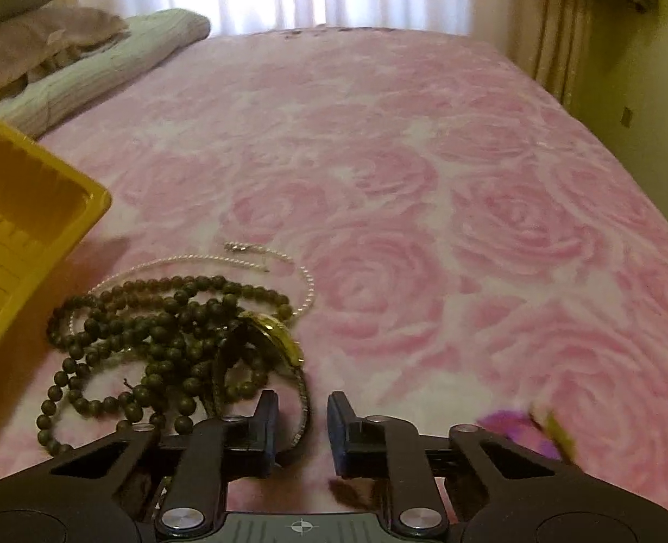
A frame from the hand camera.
farthest of the spot at (x=496, y=386) and the spot at (x=483, y=312):
The spot at (x=483, y=312)
farthest of the spot at (x=614, y=216) and the spot at (x=370, y=434):
The spot at (x=614, y=216)
farthest of the spot at (x=372, y=180) and the spot at (x=254, y=507):
The spot at (x=372, y=180)
